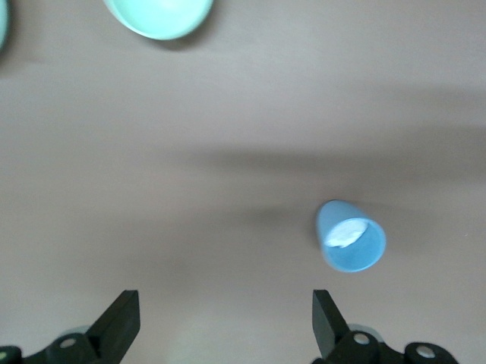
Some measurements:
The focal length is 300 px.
Is the gap between the fingertips and the standing cup at pixel (351, 236) smaller than 0.4 m?
Options: No | Yes
Answer: Yes
